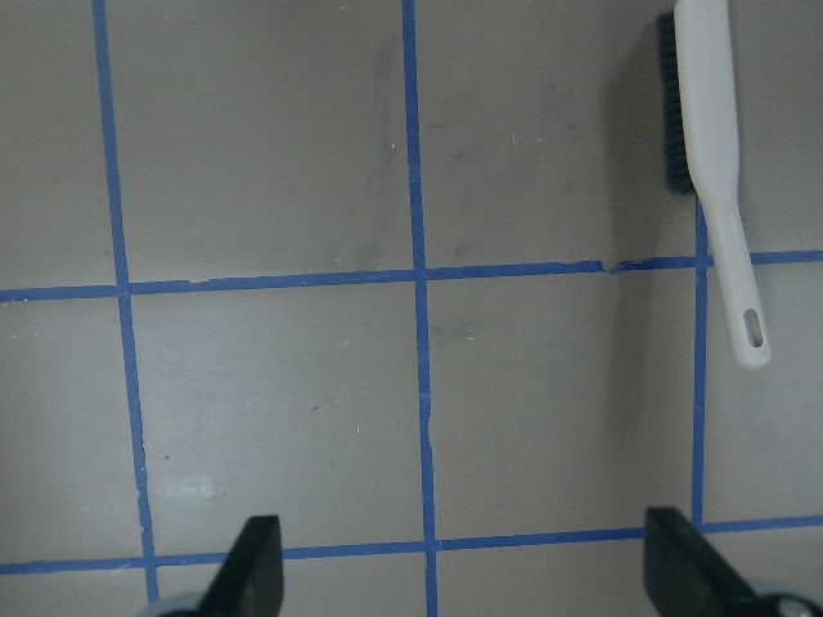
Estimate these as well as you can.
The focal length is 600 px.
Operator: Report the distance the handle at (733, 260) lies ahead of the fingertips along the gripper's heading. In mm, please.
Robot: 282
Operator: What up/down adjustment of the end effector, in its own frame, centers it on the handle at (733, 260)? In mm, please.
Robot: 66 up
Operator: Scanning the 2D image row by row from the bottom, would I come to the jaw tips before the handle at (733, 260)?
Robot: yes
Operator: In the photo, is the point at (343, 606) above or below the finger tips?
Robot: below
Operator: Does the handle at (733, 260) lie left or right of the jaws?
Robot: right
